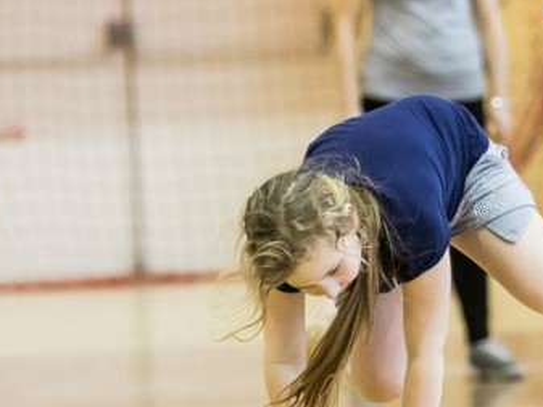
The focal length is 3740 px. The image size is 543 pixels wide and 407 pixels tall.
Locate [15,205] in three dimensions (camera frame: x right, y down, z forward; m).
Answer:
(-1.57, 0.01, 22.98)

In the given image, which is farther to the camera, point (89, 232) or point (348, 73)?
point (89, 232)

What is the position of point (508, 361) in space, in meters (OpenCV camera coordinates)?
(0.84, 0.56, 13.21)

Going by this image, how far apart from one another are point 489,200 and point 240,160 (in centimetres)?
1539

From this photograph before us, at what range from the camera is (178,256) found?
74.2 feet

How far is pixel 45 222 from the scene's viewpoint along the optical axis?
22.9m

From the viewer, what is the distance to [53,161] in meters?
22.9

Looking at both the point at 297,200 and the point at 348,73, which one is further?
the point at 348,73

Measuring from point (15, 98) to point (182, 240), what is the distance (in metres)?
1.37

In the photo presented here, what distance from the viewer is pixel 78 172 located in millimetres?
22834

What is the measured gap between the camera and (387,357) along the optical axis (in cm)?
727

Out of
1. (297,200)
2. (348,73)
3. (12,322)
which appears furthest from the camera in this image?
(12,322)

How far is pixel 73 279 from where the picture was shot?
75.0 ft

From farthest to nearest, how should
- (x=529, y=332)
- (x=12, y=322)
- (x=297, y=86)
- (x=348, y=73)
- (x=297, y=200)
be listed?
(x=297, y=86)
(x=12, y=322)
(x=529, y=332)
(x=348, y=73)
(x=297, y=200)

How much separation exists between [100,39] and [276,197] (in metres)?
16.6

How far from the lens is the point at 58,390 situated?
13970mm

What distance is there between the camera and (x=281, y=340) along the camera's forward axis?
22.2 feet

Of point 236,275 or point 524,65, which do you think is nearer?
point 236,275

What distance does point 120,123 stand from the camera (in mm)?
22735

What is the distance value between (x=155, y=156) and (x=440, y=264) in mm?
16055

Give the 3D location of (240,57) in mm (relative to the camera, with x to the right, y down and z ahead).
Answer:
(-185, -887, 22639)

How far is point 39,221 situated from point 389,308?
51.9ft

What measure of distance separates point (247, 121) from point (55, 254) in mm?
1443
